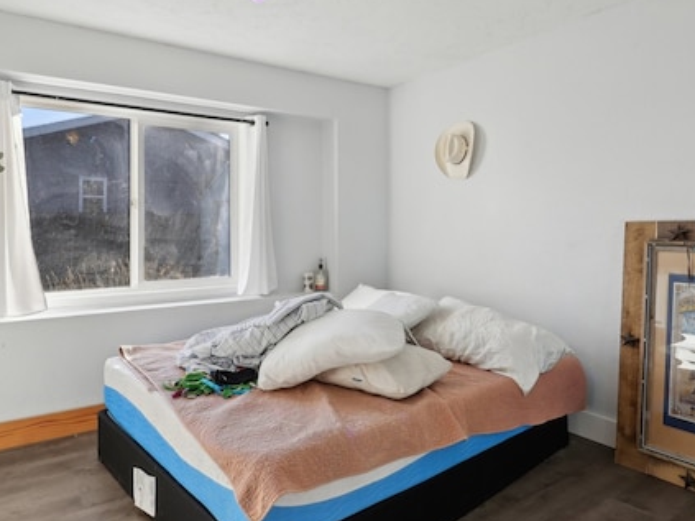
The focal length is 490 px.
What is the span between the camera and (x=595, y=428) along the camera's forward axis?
2.99 metres

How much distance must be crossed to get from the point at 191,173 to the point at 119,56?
0.96m

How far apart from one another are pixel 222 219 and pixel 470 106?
207 cm

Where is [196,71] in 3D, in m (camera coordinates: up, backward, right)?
(1.31, -3.24, -1.05)

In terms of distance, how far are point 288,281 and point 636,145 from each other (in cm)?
257

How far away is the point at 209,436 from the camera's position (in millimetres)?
1705

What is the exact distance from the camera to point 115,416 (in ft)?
7.83

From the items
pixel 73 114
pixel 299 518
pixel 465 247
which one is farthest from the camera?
pixel 465 247

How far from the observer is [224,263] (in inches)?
151

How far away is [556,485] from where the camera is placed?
8.21 ft

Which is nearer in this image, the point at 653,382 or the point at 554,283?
the point at 653,382

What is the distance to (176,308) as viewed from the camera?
10.8 ft

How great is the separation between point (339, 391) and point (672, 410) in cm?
171

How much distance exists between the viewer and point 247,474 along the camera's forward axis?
151 cm

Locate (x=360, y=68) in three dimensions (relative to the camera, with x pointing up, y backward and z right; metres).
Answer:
(1.48, -3.68, 0.09)

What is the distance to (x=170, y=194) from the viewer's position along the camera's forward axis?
11.5ft

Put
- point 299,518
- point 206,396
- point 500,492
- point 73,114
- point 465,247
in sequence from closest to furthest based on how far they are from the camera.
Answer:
point 299,518 → point 206,396 → point 500,492 → point 73,114 → point 465,247

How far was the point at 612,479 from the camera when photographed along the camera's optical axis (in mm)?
2581

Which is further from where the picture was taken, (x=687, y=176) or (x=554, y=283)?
(x=554, y=283)

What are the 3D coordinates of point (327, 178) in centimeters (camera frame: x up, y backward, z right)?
(71, -414, -18)

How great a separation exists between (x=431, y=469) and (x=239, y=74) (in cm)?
283

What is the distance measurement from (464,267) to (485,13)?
1.73 meters

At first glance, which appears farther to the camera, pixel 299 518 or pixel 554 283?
pixel 554 283
